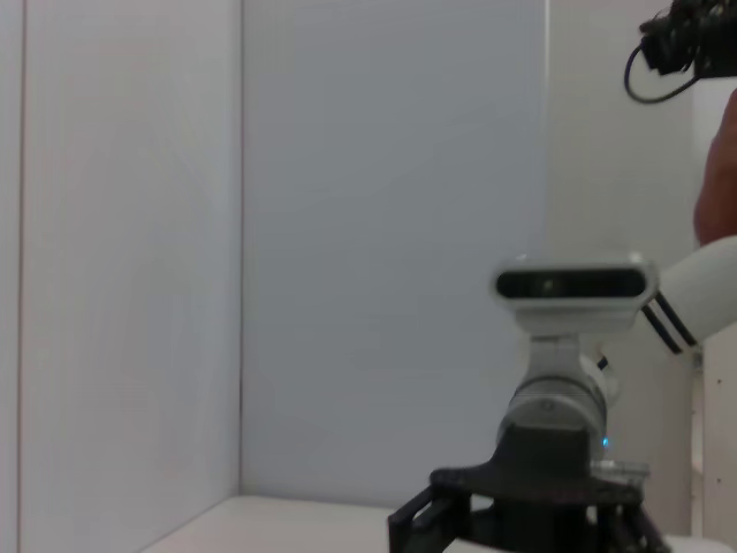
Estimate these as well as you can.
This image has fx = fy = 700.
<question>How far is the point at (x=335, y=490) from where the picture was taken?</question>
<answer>86.1 centimetres</answer>
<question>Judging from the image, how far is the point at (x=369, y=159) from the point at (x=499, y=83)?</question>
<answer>17.2 centimetres</answer>
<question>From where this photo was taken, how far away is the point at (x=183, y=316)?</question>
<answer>77.2 centimetres</answer>
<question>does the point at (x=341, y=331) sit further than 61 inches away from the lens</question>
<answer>no</answer>
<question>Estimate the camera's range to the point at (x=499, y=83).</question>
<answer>80.2 centimetres</answer>
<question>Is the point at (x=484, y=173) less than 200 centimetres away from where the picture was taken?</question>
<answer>yes</answer>
